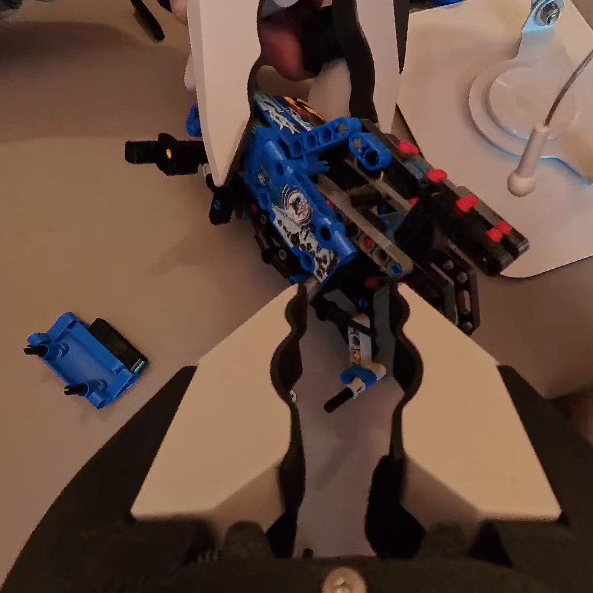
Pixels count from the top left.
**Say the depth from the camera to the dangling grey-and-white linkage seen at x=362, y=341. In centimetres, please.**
16.3

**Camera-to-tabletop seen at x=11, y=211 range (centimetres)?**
27.7

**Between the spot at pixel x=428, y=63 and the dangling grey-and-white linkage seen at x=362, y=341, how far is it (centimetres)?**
23.7

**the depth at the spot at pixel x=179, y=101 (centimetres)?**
29.9

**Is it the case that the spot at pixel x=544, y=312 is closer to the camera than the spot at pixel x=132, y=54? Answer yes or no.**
yes

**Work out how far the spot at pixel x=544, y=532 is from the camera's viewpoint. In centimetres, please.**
5.3

